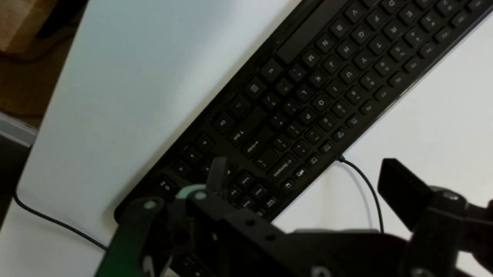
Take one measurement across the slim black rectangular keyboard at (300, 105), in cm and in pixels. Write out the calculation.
Actual size ~ 13.6 cm
Edges: (252, 55), (344, 151)
Size in pixels = sqrt((344 - 252)**2 + (151 - 55)**2) = 133 px
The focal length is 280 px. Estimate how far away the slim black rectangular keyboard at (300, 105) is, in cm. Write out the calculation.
Depth = focal length * actual size / size in pixels = 280 * 13.6 / 133 = 28.6 cm
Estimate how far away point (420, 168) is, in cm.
32.2
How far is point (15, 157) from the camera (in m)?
0.910
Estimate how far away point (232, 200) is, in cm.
30.5
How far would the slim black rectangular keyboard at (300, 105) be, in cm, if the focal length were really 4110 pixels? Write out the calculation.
Depth = focal length * actual size / size in pixels = 4110 * 13.6 / 133 = 420.3 cm
